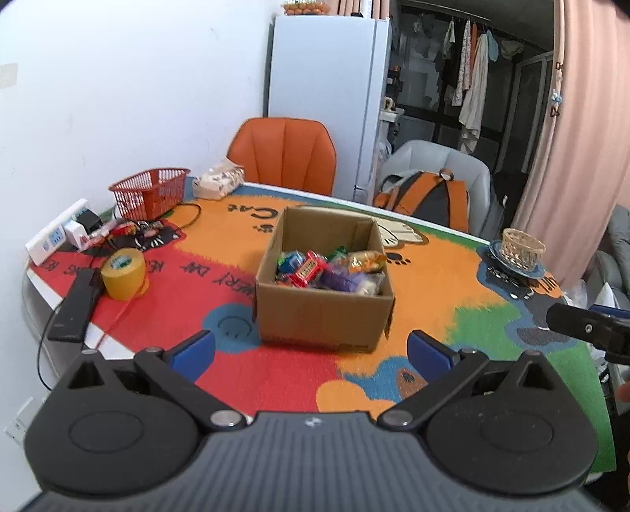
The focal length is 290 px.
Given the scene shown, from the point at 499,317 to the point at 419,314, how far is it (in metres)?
0.17

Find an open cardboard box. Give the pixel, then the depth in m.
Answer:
(323, 315), 0.326 m

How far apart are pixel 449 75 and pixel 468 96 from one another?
0.30 meters

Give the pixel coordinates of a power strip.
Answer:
(55, 232)

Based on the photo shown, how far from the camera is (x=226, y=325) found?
15.18 inches

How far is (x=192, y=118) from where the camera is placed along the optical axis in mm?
888

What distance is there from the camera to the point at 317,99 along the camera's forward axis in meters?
1.20

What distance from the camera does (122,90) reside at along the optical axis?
0.57 metres

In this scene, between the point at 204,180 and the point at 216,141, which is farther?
the point at 216,141

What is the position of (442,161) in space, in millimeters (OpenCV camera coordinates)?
(535, -413, 1069)

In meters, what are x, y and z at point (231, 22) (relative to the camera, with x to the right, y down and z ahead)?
(-0.316, -0.942, 0.829)

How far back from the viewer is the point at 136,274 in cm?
38.9

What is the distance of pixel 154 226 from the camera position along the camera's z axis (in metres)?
0.58

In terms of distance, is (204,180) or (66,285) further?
(204,180)

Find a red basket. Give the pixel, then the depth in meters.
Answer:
[152, 193], 0.551 meters

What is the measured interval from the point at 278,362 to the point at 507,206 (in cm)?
194.7

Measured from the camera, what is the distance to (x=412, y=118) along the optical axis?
298.3cm

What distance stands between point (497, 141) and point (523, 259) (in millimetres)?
3110

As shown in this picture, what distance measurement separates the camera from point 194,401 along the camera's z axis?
0.06 meters

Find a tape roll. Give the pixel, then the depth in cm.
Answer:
(124,274), 37.2 cm

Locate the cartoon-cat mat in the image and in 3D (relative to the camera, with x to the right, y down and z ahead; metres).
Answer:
(433, 299), at (0.210, 0.065, 0.473)

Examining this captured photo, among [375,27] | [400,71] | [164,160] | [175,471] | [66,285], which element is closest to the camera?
[175,471]
